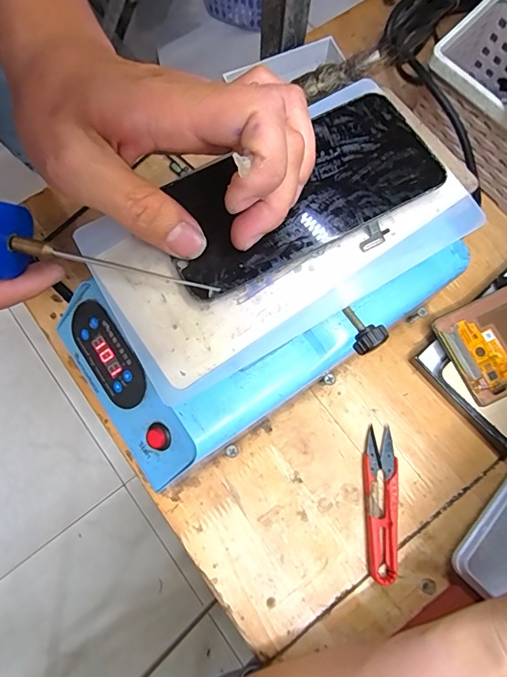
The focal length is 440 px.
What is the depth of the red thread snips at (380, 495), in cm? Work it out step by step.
Edge pixels: (371, 424), (379, 585)
Actual size ≈ 11.3 cm
Size in the image = √((379 − 371)² + (585 − 424)²) = 161 px
Depth = focal length × actual size / size in the image = 440 × 11.3 / 161 = 30.9 cm
